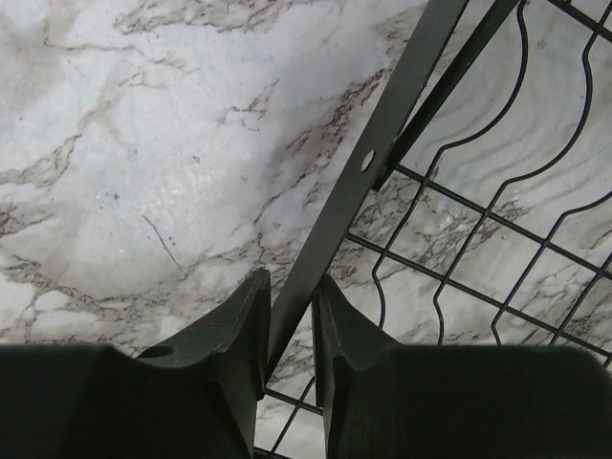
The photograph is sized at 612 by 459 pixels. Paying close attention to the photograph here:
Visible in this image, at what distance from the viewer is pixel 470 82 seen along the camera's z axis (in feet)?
0.60

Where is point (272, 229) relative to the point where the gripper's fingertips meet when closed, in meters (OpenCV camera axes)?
(-0.012, -0.021, 0.043)

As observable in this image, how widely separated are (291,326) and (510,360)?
0.11 meters

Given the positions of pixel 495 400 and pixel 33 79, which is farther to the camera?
pixel 33 79

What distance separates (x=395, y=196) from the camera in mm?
193

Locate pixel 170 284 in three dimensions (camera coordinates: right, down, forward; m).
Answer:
(-0.072, 0.026, 0.195)

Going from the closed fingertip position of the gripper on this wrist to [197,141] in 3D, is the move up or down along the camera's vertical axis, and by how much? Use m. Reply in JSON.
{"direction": "up", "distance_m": 0.063}

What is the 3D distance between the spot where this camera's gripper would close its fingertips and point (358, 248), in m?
0.06

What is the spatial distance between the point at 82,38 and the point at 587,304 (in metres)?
0.30

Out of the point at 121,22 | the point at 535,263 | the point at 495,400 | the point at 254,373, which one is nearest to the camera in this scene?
the point at 495,400

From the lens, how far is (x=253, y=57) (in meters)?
0.17

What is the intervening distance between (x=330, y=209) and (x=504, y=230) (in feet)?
0.36

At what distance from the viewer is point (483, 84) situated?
18.3 cm

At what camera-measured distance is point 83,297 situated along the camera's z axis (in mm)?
193

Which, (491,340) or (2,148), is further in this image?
(491,340)

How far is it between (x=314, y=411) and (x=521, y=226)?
0.16 metres

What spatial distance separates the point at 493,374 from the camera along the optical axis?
0.105 ft

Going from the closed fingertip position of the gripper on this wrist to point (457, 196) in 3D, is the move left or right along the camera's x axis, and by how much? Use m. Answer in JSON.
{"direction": "right", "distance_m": 0.084}

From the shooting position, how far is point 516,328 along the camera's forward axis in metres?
0.22

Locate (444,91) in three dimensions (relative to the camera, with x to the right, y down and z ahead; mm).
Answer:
(51, -54, 141)

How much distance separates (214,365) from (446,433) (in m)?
0.05

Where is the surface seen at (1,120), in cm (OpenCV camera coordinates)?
(-14.1, -5.2, 17.0)

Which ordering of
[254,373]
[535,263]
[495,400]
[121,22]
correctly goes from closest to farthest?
[495,400], [254,373], [121,22], [535,263]

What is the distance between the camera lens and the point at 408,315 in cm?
21.0

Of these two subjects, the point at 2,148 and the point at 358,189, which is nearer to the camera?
the point at 358,189

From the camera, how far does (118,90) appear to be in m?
0.17

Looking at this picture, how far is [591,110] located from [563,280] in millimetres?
93
